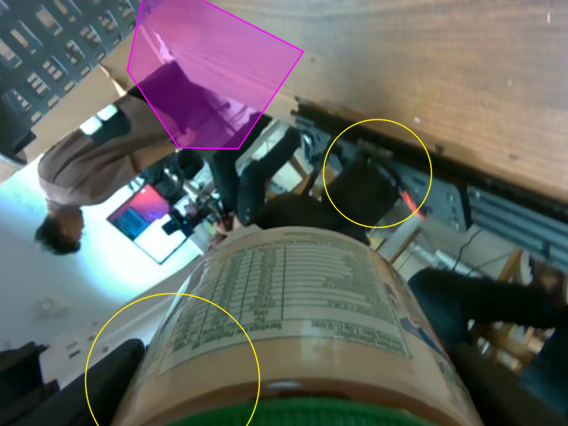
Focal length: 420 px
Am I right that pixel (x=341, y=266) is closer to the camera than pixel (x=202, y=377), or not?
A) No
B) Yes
A
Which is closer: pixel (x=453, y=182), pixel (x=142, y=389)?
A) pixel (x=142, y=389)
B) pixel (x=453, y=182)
A
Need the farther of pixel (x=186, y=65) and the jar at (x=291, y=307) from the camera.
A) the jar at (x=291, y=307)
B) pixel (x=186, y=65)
B
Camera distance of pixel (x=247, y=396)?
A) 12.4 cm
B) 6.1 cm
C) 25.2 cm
B
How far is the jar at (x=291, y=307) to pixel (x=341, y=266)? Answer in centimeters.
1.8 cm
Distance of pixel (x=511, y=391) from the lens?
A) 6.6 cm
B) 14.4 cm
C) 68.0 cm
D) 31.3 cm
A
